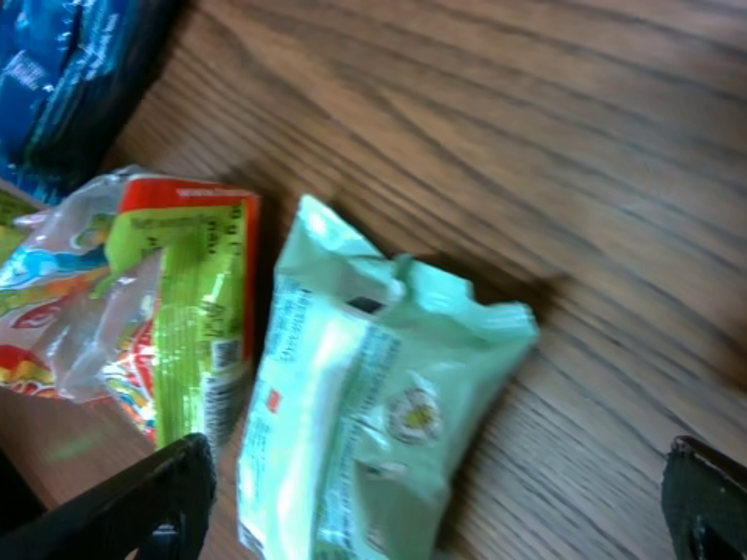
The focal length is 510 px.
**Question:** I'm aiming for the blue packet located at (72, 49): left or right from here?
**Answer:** Left.

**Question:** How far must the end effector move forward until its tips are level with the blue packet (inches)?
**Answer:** Approx. 4.2 in.

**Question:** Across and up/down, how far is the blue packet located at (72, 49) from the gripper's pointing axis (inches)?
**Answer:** Left: 4.7 in, up: 2.8 in.

